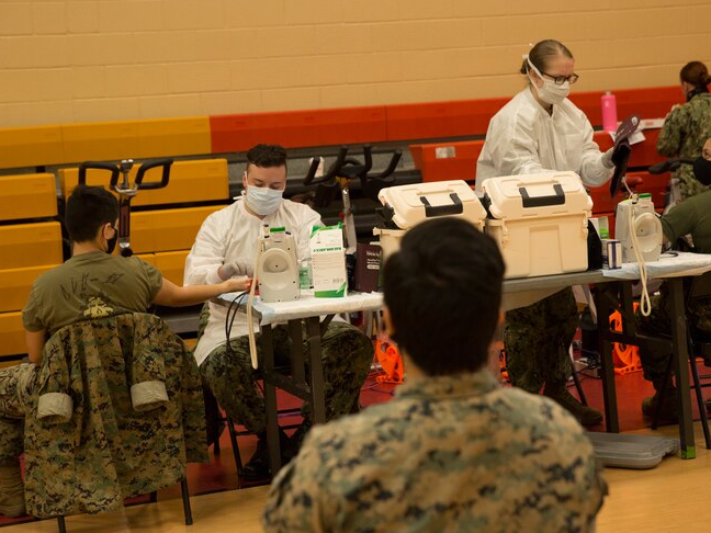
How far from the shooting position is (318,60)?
1365 centimetres

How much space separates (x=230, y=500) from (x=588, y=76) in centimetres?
767

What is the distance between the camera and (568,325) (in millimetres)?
8792

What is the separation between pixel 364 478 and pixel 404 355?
0.93ft

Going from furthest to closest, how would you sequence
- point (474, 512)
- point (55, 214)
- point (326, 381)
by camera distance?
point (55, 214)
point (326, 381)
point (474, 512)

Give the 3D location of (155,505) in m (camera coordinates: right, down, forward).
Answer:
(-0.75, 0.89, 7.68)

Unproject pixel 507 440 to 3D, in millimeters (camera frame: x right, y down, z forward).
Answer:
(197, 225, 2660)

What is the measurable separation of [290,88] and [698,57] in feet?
10.9

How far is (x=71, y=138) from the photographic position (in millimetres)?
12207

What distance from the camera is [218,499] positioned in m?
7.68

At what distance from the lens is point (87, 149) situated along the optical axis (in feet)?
40.2

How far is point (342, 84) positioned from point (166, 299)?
6595mm

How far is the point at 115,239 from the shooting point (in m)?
7.50

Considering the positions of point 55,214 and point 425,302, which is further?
point 55,214

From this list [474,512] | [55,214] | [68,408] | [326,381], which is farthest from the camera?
[55,214]

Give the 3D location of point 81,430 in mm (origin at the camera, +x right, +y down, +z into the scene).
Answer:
(-897, 538, 6750)

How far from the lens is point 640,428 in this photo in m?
8.83

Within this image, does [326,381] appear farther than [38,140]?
No

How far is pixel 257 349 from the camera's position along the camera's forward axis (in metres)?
8.24

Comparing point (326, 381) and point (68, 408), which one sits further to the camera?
point (326, 381)

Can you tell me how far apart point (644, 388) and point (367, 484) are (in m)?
7.81

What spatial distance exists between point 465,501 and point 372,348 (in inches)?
219

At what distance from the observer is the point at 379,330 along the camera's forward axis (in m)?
10.7
